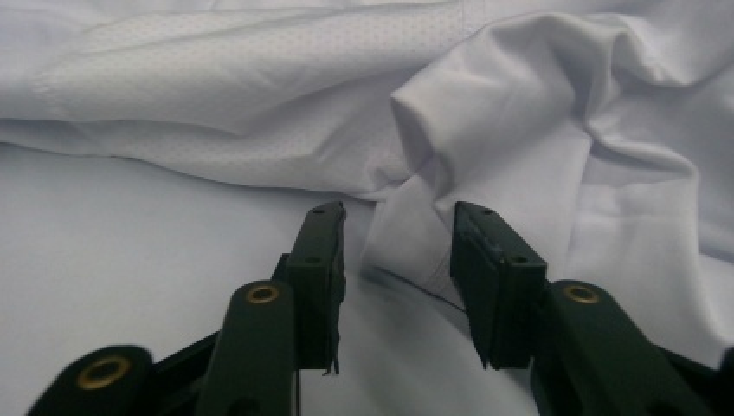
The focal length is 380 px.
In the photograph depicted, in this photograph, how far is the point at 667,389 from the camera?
1.89 inches
